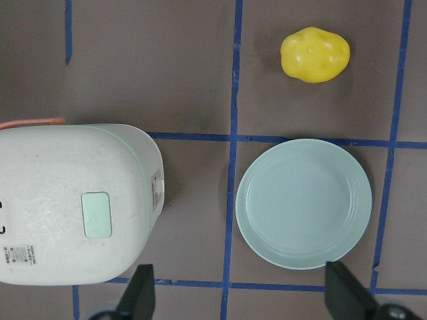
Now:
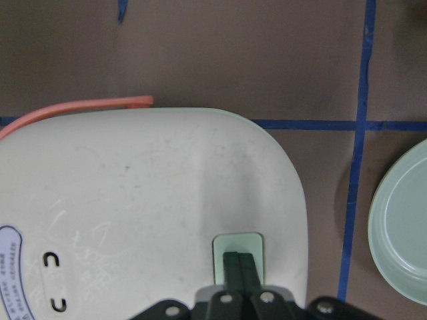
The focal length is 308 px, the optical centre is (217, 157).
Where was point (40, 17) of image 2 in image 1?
[13, 59]
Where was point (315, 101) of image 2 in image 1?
[201, 120]
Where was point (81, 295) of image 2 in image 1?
[12, 224]
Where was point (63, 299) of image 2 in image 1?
[3, 226]
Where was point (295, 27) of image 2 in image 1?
[186, 70]
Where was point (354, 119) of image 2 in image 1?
[229, 133]
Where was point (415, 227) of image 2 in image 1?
[274, 211]
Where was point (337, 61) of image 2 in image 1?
[215, 94]
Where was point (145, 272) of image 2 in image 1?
[46, 211]
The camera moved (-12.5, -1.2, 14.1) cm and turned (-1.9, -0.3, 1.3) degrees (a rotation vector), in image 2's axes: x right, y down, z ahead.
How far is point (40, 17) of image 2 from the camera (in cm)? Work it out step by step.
In image 1: (13, 59)
Lens distortion: small
With the camera's turn undone = (13, 59) rotated by (1.9, 0.3, -1.3) degrees = (11, 53)
Parallax in y = 53 - 17 = 36 px
Pixels from centre = 53 - 157 = -104 px
Depth = (focal length * move down - pixels from centre * move ahead) / parallax = (308 * (-1.2) - (-104) * 14.1) / 36 = (-369.6 - (-1466.4)) / 36 = 1096.8 / 36 = 30.5 cm
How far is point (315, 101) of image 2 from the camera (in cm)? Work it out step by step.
In image 1: (201, 120)
Lens distortion: small
With the camera's turn undone = (201, 120) rotated by (1.9, 0.3, -1.3) degrees = (202, 110)
Parallax in x = 202 - 315 = -113 px
Pixels from centre = 202 - 217 = -15 px
Depth = (focal length * move right - pixels from centre * move ahead) / parallax = (308 * (-12.5) - (-15) * 14.1) / (-113) = (-3850 - (-211.5)) / (-113) = -3638.5 / (-113) = 32.2 cm
